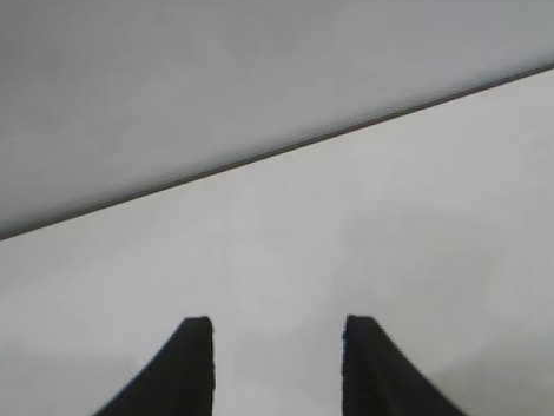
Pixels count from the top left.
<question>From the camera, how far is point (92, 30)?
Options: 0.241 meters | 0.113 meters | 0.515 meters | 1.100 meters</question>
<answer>0.241 meters</answer>
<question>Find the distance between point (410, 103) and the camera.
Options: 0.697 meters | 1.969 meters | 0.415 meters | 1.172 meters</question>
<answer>0.415 meters</answer>
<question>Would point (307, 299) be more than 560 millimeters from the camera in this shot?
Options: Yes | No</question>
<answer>No</answer>
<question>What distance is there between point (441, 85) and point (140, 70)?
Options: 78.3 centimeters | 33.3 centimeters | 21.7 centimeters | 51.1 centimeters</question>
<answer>21.7 centimeters</answer>
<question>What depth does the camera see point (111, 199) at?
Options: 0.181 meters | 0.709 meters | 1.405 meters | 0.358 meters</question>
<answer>0.358 meters</answer>
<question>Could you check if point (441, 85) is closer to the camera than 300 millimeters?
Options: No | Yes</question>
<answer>No</answer>
